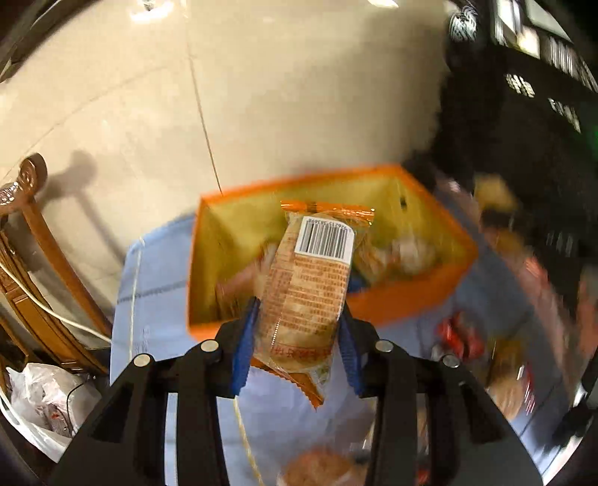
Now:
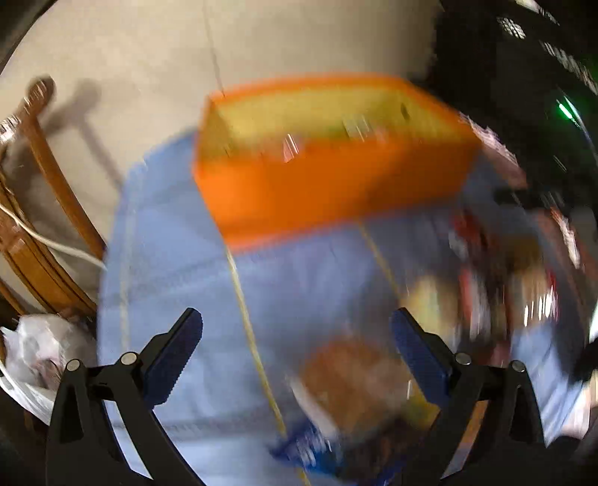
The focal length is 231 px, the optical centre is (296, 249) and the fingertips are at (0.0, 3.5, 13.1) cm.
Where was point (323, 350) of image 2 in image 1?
[303, 457]
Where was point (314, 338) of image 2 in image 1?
[298, 444]
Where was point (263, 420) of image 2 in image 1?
out of view
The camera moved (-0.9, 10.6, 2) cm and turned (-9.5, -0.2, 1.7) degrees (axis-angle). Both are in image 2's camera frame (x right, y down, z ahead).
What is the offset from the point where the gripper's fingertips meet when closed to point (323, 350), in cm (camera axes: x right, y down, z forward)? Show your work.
In image 1: (303, 457)
Lens distortion: too large to triangulate
Depth ≈ 20.9 cm
Right of the camera ≈ 2.7 cm
Down from the camera ≈ 9.9 cm
Offset = (right, down, depth) − fingertips = (2.7, 9.9, 20.9) − (0.0, 3.5, 13.1) = (2.7, 6.4, 7.8) cm
Between the fingers? no
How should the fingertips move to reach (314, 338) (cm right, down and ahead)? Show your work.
In image 1: (298, 444)
Lens distortion: too large to triangulate
Depth ≈ 21.9 cm
Right of the camera ≈ 1.8 cm
Down from the camera ≈ 8.9 cm
Offset = (right, down, depth) − fingertips = (1.8, 8.9, 21.9) − (0.0, 3.5, 13.1) = (1.8, 5.4, 8.8) cm
Between the fingers? no
